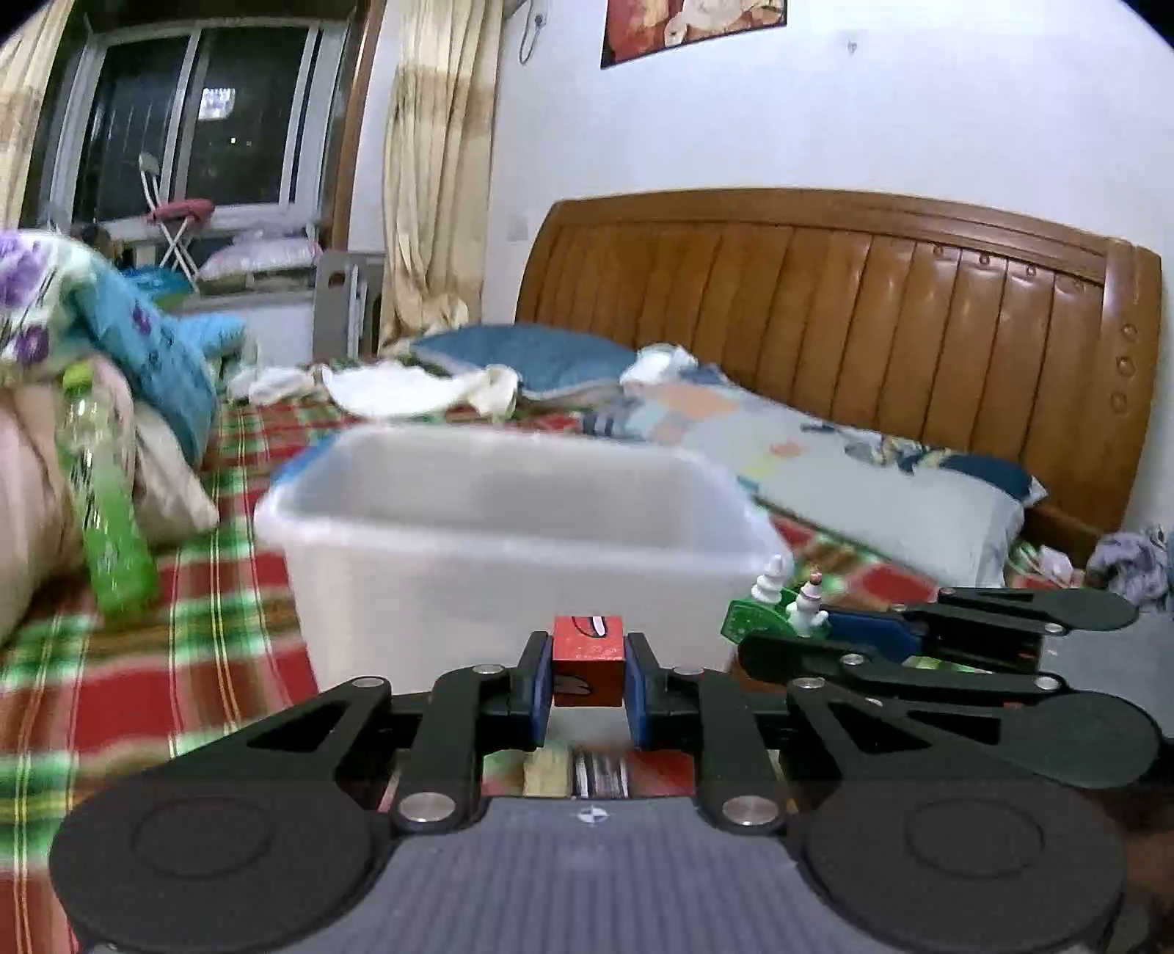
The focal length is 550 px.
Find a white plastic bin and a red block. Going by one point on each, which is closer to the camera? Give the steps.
White plastic bin: pixel (430, 548), depth ≈ 23.2 cm
Red block: pixel (588, 643), depth ≈ 14.0 cm
Comparison: 14.0 < 23.2
Answer: red block
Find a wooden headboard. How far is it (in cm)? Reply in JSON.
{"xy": [955, 326], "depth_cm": 74.3}
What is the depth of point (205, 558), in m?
0.427
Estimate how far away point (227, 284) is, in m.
1.602
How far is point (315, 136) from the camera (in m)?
1.884
